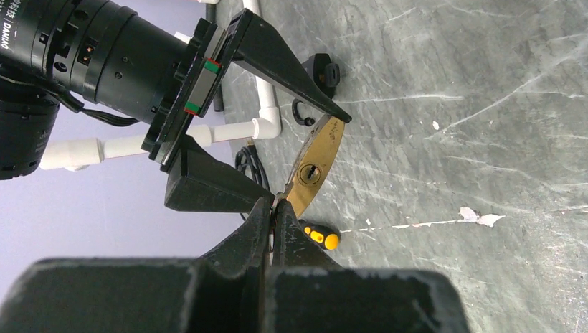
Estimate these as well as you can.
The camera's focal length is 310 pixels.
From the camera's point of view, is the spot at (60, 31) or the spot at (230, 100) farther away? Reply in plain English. I think the spot at (230, 100).
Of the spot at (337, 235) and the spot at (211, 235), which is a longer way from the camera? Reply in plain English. The spot at (211, 235) is further.
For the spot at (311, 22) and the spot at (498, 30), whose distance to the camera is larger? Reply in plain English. It would be the spot at (311, 22).
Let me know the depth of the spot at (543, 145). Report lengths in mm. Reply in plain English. Maybe 204 mm.
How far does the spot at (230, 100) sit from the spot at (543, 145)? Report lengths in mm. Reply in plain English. Best guess: 640 mm.
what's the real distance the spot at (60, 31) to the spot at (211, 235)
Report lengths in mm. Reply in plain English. My estimate is 615 mm.
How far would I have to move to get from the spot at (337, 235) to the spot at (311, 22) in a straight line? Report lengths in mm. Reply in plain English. I'd say 286 mm.
